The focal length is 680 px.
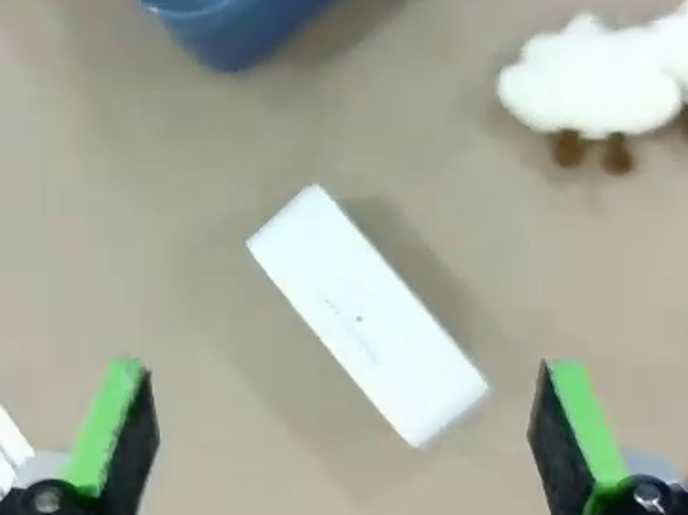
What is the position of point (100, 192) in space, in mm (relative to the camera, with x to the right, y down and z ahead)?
(-152, -39, 410)

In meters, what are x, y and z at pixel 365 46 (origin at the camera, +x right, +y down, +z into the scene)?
(0.014, -0.131, 0.411)

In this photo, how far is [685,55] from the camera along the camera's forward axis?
0.37 meters

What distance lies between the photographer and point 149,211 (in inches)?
16.00

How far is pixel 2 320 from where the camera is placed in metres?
0.40

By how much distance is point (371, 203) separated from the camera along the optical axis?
0.40 m

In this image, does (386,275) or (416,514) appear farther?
(416,514)

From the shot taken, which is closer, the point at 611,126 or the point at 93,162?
the point at 611,126

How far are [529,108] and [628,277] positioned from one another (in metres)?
0.12

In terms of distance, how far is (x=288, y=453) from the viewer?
0.39 metres

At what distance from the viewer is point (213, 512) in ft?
1.26

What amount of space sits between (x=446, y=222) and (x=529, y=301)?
67mm

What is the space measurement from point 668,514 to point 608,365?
0.31 meters

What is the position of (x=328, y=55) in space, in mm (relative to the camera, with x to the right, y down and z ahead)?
(-10, -125, 412)

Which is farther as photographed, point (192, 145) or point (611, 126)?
point (192, 145)

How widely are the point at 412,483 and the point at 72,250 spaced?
250 mm

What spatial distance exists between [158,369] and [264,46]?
204 millimetres

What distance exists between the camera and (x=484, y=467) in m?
0.38

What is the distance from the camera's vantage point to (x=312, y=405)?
389 millimetres

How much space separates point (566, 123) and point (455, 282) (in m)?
0.11

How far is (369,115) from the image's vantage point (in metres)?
0.41
